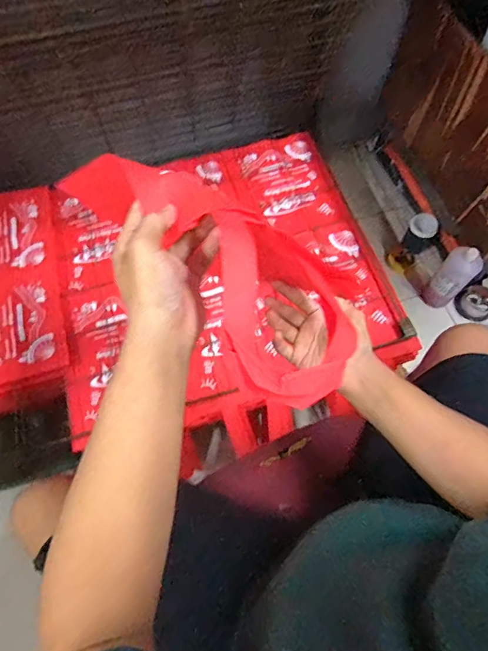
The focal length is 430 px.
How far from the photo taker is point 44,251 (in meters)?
1.028

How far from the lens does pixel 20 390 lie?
0.913 meters

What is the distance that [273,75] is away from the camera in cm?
105.6

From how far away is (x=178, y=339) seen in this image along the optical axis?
1.056 ft

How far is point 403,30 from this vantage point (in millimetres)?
1145

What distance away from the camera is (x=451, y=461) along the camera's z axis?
44.0 cm

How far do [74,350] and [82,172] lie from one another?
48.7 cm

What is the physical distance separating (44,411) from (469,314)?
116.8 cm

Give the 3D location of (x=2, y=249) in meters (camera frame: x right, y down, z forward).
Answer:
(-0.582, -0.183, 1.028)

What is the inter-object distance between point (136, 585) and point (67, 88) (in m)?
1.024

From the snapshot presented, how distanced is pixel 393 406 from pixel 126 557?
30.2cm

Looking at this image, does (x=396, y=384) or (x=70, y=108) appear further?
(x=70, y=108)

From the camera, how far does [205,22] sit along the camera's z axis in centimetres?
95.3

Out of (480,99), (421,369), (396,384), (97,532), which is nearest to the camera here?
(97,532)

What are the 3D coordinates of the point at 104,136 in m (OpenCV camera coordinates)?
(-0.350, -0.472, 1.071)

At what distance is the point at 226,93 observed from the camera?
107.1 centimetres

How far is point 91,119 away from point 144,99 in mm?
138

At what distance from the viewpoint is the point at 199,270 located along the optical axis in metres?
0.369

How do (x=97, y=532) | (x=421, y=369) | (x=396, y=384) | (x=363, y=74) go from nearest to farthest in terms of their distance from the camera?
(x=97, y=532)
(x=396, y=384)
(x=421, y=369)
(x=363, y=74)

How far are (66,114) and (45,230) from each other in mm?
276

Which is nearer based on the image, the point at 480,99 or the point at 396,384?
the point at 396,384

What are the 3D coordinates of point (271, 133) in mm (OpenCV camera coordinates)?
(76, -530, 1181)

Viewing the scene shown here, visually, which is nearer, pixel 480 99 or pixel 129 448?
pixel 129 448
